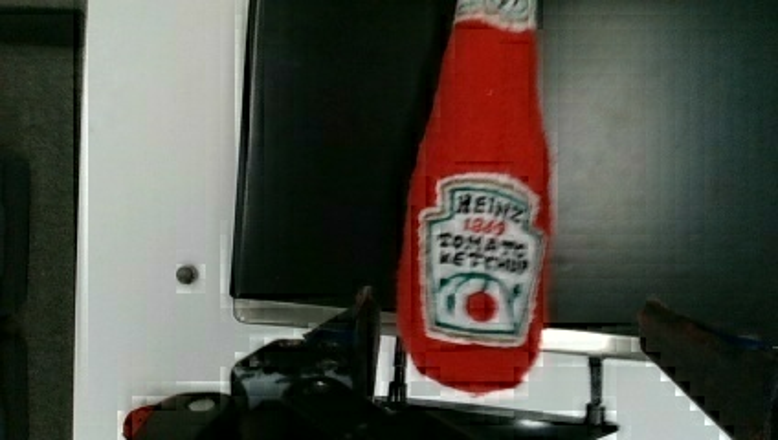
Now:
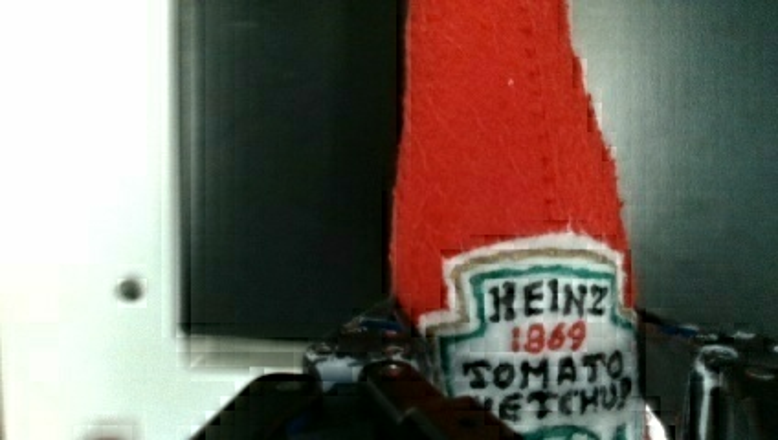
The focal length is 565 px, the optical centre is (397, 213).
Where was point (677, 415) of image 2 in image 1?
on the gripper
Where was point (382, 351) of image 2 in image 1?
on the gripper
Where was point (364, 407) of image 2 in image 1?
on the gripper
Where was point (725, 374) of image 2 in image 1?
on the gripper
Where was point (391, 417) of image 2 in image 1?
on the gripper
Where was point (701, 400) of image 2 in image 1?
on the gripper
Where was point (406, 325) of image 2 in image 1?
on the gripper
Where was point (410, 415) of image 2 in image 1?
on the gripper
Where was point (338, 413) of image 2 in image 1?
on the gripper
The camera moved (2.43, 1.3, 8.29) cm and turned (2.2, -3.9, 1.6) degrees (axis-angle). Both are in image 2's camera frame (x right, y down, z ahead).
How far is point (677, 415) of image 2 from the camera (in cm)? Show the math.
Match in image 1: it moves with the camera, so can't triangulate
Depth by eye ≈ 12.7 cm
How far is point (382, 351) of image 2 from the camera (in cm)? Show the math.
Match in image 1: it moves with the camera, so can't triangulate
Depth by eye ≈ 12.0 cm
